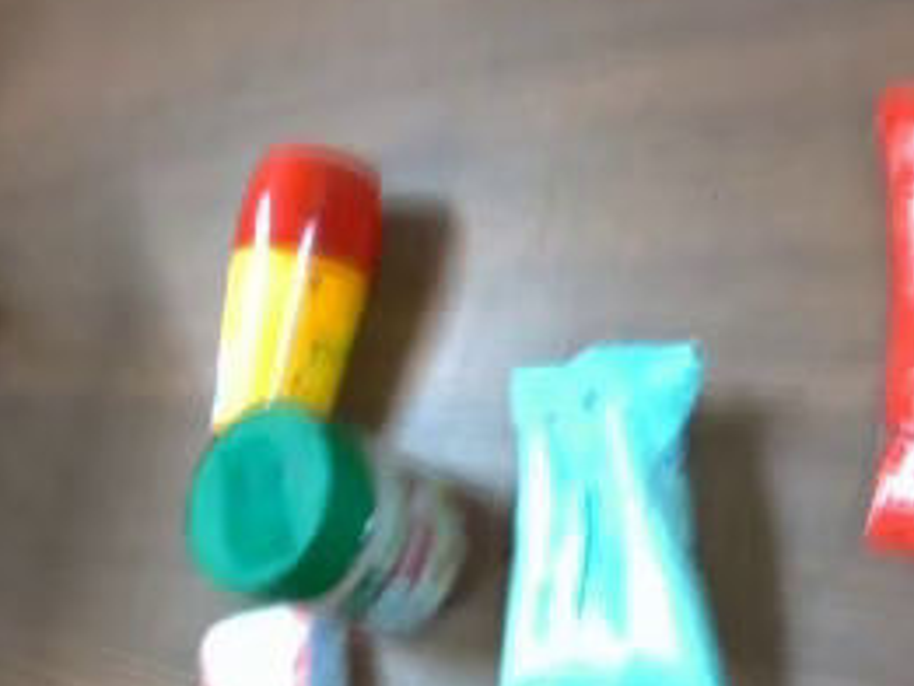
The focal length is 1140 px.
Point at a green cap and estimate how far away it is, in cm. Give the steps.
Position in the image: (285, 484)
Edge pixels: (260, 597), (302, 409)
Size in the image = √((302 − 260)² + (597 − 409)²) = 193 px
True size ≈ 6.2 cm
Distance from the camera = focal length × true size / size in the image = 1140 × 6.2 / 193 = 36.6 cm
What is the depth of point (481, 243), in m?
0.477
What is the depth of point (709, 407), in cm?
38.6
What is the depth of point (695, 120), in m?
0.439
